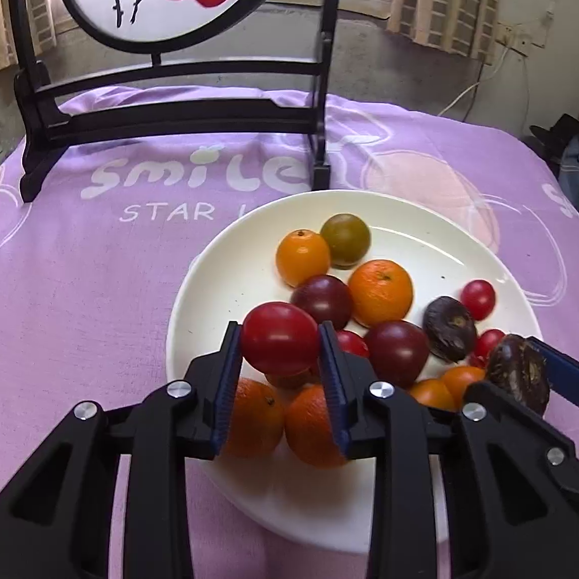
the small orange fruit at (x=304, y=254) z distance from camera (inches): 7.7
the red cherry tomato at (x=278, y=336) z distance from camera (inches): 4.2
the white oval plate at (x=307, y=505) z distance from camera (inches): 4.6
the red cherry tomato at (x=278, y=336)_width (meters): 0.029
